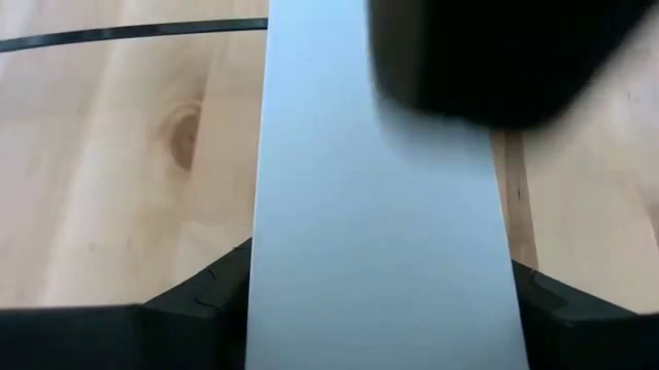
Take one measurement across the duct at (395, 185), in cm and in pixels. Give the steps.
Actual size ~ 5.0 cm
Edges: (257, 185), (497, 185)
Size in pixels = 497 - 257 = 240 px
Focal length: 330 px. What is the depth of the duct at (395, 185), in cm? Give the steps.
Distance = focal length * actual size / size in pixels = 330 * 5.0 / 240 = 6.9 cm
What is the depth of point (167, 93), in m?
0.15
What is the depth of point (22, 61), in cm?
15.6
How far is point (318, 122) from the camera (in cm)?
7.3
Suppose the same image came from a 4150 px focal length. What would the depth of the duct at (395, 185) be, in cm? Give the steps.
Distance = focal length * actual size / size in pixels = 4150 * 5.0 / 240 = 86.5 cm
